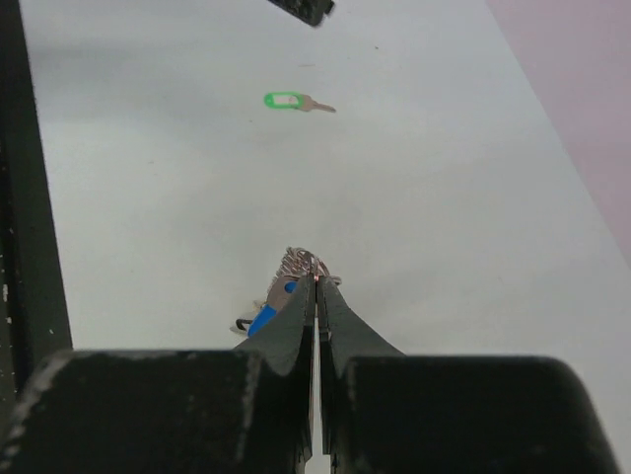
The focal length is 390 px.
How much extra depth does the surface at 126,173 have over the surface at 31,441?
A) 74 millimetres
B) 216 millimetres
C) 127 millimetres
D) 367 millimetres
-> D
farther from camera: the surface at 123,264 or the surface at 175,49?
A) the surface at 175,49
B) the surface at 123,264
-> A
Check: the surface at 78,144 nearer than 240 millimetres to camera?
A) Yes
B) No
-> B
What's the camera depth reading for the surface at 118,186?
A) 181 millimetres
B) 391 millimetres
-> B
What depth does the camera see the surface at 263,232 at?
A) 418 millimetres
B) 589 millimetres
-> A
